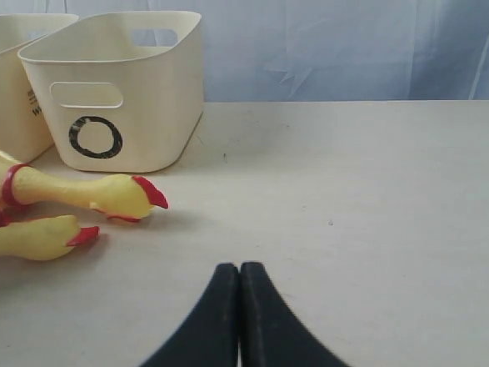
In image terms, is the rubber chicken at (10,183) left of the end effector? Reply YES or NO.
Answer:
YES.
Distance the end effector must still advance to draw even with the rubber chicken at (10,183)?
Answer:
28.8 cm.
